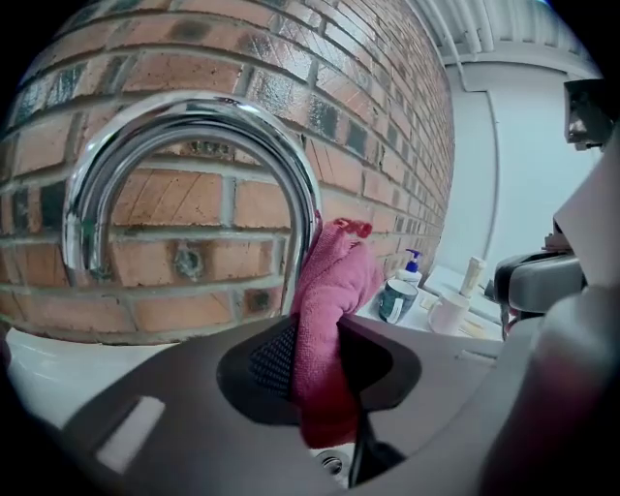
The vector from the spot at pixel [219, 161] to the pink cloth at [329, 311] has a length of 15 cm.
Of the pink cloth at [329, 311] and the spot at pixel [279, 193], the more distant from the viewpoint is the spot at pixel [279, 193].
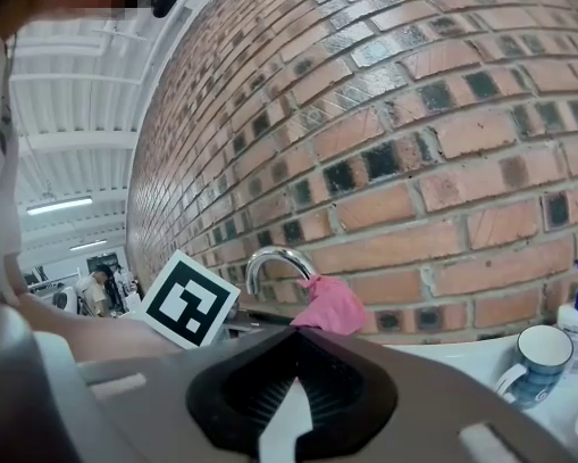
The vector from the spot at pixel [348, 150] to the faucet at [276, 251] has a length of 19 cm.
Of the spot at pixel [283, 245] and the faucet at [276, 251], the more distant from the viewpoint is the spot at pixel [283, 245].
